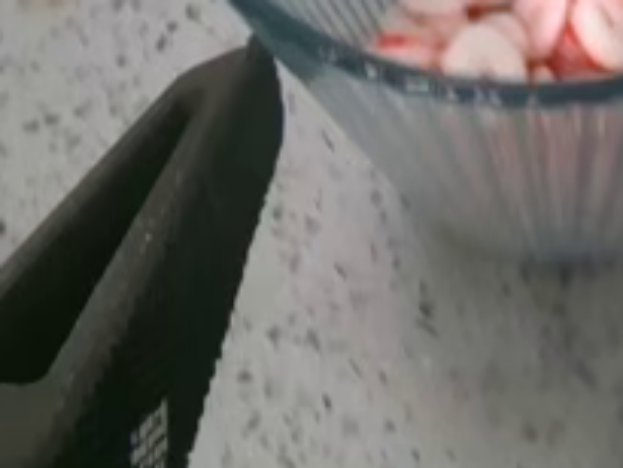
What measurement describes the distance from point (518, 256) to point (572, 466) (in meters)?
0.039

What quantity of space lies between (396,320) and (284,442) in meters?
0.029

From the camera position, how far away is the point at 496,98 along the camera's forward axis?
0.292ft

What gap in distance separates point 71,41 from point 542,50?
0.101 meters

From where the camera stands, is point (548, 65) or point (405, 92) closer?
point (405, 92)

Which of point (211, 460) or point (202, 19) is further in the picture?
point (202, 19)

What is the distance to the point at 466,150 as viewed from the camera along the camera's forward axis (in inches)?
4.20

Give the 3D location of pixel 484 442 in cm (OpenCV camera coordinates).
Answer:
(3.1, 3.7, 17.9)

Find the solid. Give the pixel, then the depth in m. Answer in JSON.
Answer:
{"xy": [539, 1], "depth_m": 0.177}

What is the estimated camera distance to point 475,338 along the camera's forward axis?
18.4 cm

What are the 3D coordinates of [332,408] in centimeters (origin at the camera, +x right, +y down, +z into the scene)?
(0.5, 3.1, 18.7)

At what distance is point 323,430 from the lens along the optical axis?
18.7cm

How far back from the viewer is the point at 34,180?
21.3 cm

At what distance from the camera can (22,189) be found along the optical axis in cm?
21.3

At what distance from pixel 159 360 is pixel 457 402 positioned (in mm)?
98

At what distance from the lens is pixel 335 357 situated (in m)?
0.189

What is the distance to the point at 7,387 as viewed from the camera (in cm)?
8.4

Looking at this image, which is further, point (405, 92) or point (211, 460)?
point (211, 460)
